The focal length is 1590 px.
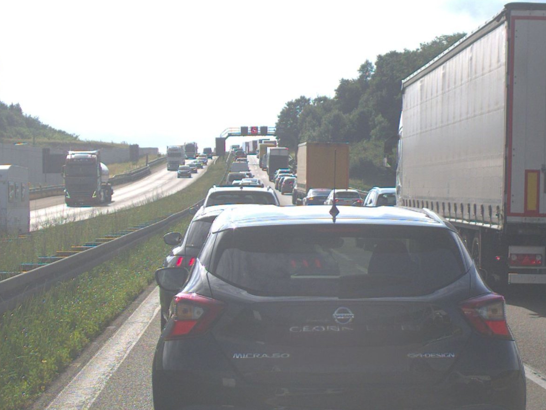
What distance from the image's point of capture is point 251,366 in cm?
700

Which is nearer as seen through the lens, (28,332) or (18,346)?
(18,346)

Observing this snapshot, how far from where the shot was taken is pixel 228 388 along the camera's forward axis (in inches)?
278

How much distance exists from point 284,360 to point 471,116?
18.9 metres

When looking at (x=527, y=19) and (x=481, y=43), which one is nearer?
(x=527, y=19)

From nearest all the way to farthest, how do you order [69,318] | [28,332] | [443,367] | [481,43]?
[443,367] < [28,332] < [69,318] < [481,43]

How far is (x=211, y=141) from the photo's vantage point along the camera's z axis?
723cm

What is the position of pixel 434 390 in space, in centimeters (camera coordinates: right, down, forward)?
(74, 84, 725)

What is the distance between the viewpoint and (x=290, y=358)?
674cm

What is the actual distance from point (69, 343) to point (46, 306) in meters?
1.06

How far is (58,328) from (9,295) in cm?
98

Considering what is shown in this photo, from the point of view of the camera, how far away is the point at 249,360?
281 inches

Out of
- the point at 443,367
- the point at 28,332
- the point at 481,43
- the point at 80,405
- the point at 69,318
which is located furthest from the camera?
the point at 481,43

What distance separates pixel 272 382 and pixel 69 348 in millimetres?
7488

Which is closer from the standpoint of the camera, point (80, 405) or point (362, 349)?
point (362, 349)

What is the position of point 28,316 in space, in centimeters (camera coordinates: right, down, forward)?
(-207, 94, 1348)

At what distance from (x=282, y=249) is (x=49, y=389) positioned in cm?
544

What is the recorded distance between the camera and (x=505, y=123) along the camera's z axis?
21.8 metres

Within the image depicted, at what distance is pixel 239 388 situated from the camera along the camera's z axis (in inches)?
277

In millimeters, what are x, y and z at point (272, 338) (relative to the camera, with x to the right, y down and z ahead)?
(-3, 593, 7111)

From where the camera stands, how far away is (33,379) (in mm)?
12566

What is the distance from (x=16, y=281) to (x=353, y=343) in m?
8.66

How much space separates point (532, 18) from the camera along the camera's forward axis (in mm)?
20882
